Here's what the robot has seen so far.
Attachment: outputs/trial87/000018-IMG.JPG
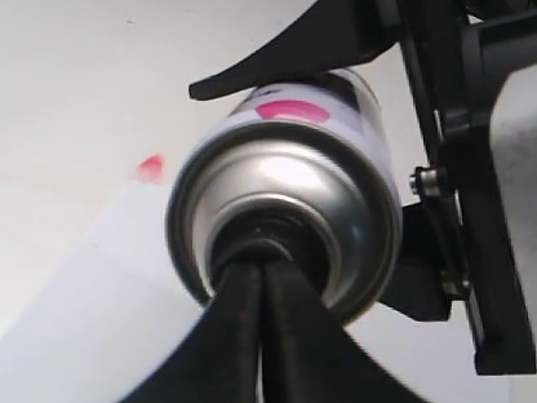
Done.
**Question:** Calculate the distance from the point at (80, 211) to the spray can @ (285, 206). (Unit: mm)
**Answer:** My estimate is 231 millimeters.

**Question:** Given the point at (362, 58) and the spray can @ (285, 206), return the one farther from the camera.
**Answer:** The point at (362, 58) is more distant.

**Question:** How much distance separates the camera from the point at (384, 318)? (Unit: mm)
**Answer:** 350 millimeters or so.

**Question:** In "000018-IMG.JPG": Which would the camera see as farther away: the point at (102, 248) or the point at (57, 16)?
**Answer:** My answer is the point at (57, 16).

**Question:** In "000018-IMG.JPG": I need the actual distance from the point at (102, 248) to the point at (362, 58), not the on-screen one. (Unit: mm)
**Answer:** Best guess: 197 millimeters.

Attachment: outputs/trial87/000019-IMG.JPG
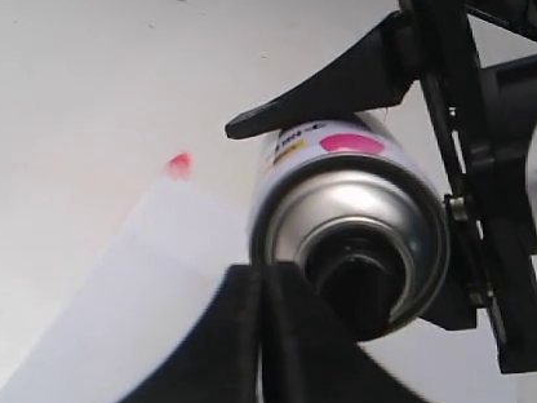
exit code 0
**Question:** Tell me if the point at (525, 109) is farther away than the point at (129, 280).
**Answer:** Nope

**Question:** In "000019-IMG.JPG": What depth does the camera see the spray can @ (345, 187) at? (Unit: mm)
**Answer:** That's 157 millimeters.

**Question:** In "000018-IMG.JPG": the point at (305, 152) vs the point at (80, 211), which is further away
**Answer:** The point at (80, 211), by depth.

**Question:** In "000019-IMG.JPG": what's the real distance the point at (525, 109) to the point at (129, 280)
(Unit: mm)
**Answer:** It's about 219 millimeters.

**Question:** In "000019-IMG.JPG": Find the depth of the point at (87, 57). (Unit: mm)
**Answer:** 461 millimeters.

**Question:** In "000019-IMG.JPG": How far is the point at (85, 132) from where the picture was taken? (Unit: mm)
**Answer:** The point at (85, 132) sits about 403 millimeters away.

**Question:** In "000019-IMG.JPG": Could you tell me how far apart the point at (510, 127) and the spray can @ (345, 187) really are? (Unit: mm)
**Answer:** 56 millimeters

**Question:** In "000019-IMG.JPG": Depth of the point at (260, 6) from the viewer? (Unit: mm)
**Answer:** Around 602 millimeters.

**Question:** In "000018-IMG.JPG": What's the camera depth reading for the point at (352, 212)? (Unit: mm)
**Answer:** Approximately 141 millimeters.

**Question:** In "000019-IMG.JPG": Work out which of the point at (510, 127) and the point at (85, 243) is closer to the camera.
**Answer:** The point at (510, 127) is nearer.

